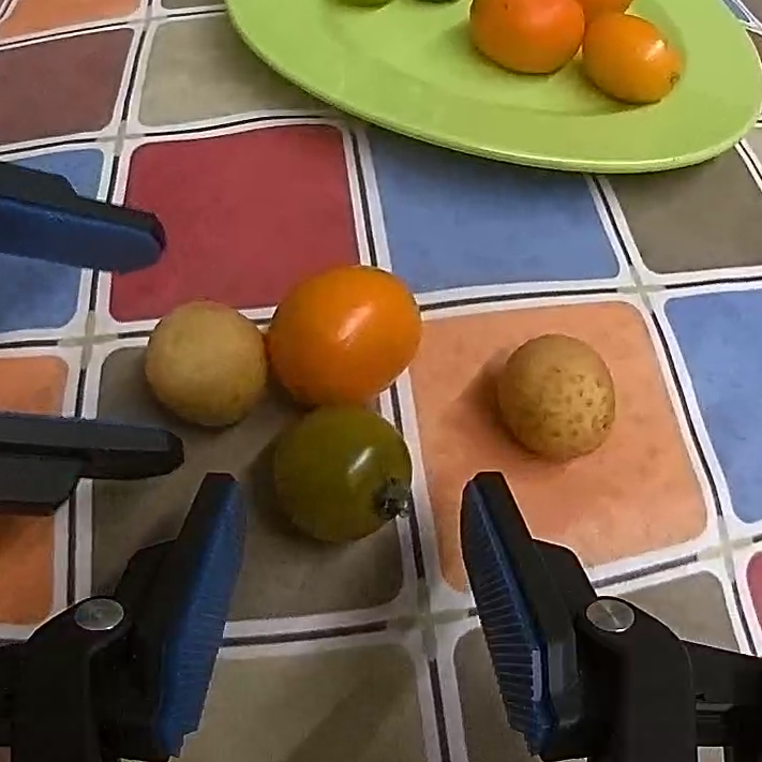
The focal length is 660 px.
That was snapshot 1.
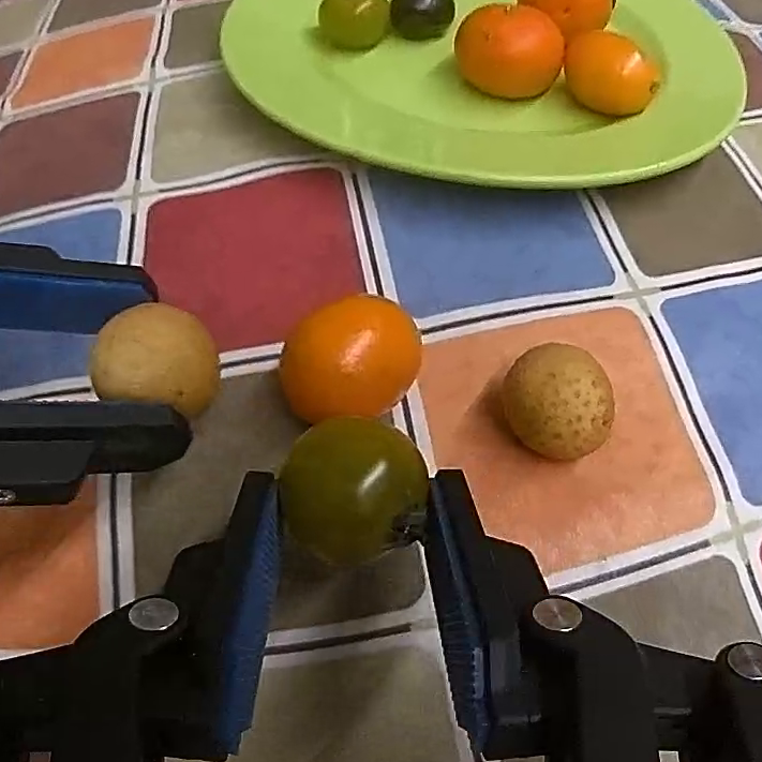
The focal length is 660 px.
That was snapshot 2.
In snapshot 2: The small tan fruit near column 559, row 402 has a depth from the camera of 143 mm.
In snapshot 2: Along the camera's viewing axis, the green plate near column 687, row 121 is 207 mm out.
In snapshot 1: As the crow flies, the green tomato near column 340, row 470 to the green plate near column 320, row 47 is 147 mm.
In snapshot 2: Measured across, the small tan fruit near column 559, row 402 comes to 27 mm.
